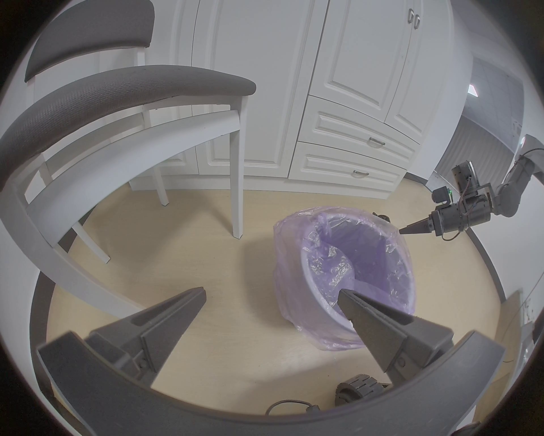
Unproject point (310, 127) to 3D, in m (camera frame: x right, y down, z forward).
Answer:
(0.150, -0.358, 0.510)

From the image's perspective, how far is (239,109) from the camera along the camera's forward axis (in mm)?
229

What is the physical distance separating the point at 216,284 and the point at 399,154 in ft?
3.481

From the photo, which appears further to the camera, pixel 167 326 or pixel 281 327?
pixel 281 327

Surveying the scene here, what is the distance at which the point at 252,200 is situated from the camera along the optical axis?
0.656 metres

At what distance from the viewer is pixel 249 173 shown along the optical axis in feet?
2.071

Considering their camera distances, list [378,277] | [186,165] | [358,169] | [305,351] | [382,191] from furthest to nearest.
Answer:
1. [382,191]
2. [358,169]
3. [186,165]
4. [305,351]
5. [378,277]

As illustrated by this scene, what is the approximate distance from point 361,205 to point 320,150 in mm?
434

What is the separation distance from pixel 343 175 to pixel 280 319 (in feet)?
2.302

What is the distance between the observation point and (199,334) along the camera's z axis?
274mm

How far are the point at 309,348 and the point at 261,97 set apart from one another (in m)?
0.758

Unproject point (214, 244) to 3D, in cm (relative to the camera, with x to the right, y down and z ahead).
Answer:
(-19.1, 8.7, 46.6)

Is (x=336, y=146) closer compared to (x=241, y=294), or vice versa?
(x=241, y=294)

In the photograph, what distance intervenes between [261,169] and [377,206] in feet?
2.508

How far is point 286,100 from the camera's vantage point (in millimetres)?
428

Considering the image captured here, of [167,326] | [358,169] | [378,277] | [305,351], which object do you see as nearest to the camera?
[167,326]

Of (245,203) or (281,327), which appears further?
(245,203)

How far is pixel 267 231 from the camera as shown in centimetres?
54.4

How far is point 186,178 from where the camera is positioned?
1.969 ft

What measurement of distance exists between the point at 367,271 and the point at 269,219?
39.5 cm

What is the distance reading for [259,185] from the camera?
2.269 feet

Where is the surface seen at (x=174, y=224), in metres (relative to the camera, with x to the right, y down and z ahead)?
(-0.368, 0.022, 0.493)

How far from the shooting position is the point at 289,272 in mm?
208
